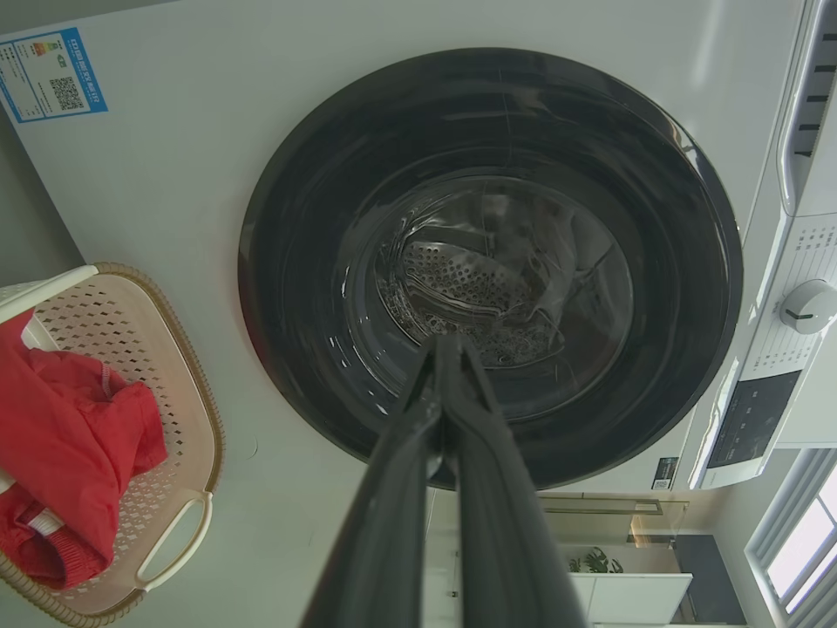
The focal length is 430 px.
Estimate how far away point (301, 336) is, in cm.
45.3
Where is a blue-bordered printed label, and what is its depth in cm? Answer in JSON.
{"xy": [42, 68], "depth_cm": 34.8}
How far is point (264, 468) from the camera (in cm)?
61.2
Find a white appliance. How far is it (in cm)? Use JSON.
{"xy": [205, 75], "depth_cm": 35.0}
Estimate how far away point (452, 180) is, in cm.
38.8
